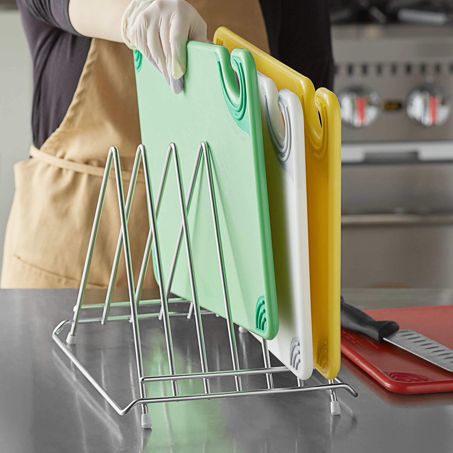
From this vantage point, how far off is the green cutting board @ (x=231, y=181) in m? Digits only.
0.919
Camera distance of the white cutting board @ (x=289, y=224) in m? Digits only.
0.843
